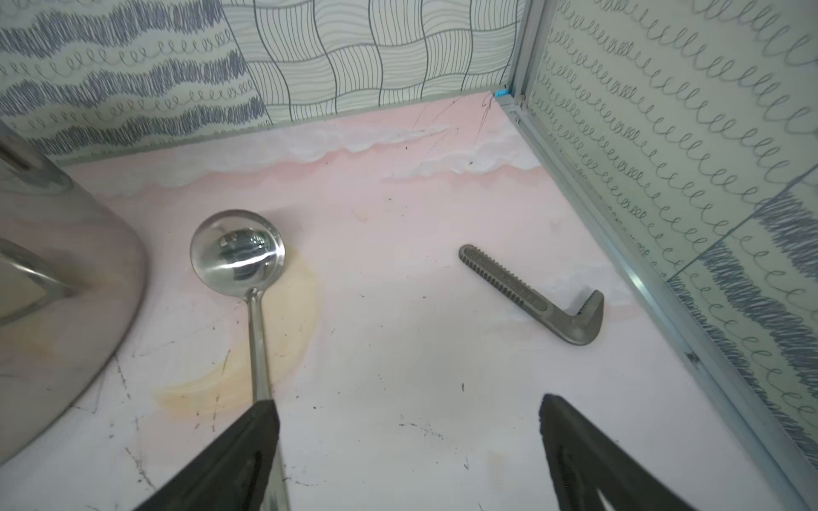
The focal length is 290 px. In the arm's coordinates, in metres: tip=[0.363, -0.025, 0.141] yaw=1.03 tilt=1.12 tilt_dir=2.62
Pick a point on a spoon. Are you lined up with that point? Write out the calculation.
Spoon: at (237, 243)
Going straight down, the gripper lands at: (413, 450)
Offset right in the image ≈ -0.154 m
Offset up in the image ≈ 0.140 m
Image right, in the arm's axes = (cos(yaw), sin(yaw)) = (cos(1.03), sin(1.03)) = (0.515, 0.857)
Image up, in the arm's axes = (-sin(yaw), cos(yaw)) = (-0.857, 0.515)
Move = offset right × image right + offset up × image up = -0.154 × (0.515, 0.857) + 0.140 × (-0.857, 0.515) = (-0.199, -0.060) m
New position = tip + move = (0.363, -0.025) + (-0.199, -0.060) = (0.164, -0.085) m
Length of the move = √((-0.199)² + (-0.060)²) = 0.208 m
Lined up (within 0.02 m)? 0.208 ≥ 0.02, so no
